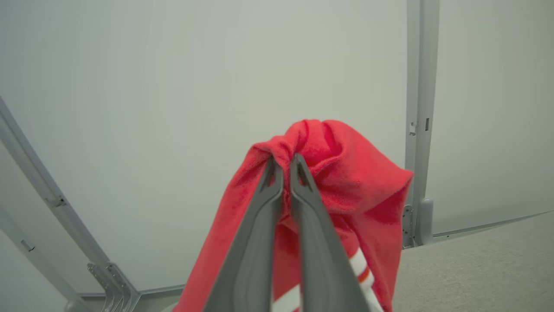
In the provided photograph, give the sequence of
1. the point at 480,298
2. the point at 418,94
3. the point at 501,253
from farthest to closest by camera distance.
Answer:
the point at 418,94, the point at 501,253, the point at 480,298

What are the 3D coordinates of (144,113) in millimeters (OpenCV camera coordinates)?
(-314, -83, 494)

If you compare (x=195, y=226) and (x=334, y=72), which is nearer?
(x=334, y=72)

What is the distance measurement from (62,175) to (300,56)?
2.295 ft

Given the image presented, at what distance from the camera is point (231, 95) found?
19.08 inches

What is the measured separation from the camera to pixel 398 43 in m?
0.451

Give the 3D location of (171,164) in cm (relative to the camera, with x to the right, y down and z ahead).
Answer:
(-27.5, 4.2, 54.7)

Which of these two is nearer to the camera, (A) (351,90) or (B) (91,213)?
(A) (351,90)

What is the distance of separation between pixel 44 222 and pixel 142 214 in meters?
0.241

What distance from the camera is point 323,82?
0.479m

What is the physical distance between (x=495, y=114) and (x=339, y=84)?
43.1 cm

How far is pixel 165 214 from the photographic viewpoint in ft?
1.980

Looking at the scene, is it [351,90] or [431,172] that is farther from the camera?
[431,172]

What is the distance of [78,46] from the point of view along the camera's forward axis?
0.424 meters

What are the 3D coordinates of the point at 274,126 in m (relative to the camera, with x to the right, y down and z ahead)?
(-0.004, -0.054, 0.515)

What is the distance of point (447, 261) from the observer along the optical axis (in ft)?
1.142

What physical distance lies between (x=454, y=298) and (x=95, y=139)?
2.574ft

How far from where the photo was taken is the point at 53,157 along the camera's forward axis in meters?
0.529

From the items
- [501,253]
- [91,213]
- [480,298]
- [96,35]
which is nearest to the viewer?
[480,298]

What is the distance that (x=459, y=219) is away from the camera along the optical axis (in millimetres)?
647

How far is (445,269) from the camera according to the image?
1.092 ft

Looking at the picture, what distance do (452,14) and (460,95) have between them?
188mm

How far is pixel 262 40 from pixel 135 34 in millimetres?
262
